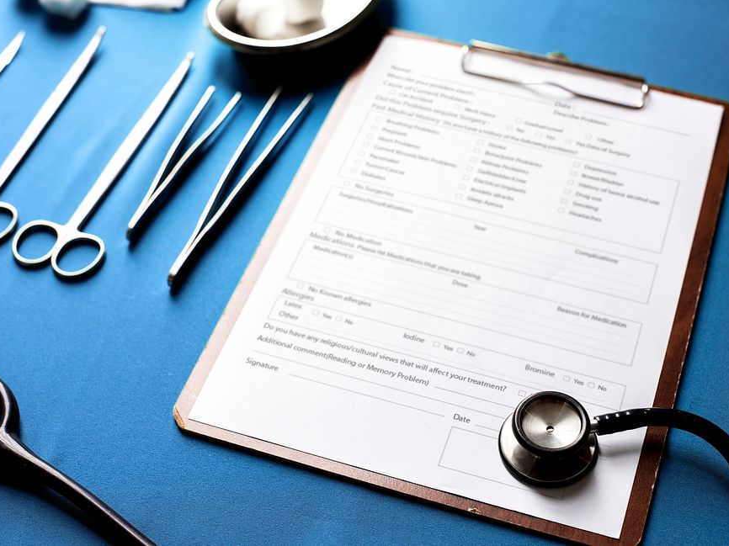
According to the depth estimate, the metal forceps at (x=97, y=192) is 64.5cm from the camera.
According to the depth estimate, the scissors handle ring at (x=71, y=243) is 63.1cm from the camera.
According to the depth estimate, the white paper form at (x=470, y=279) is 60.3cm from the camera.
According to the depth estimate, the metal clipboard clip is 69.0cm from the camera.
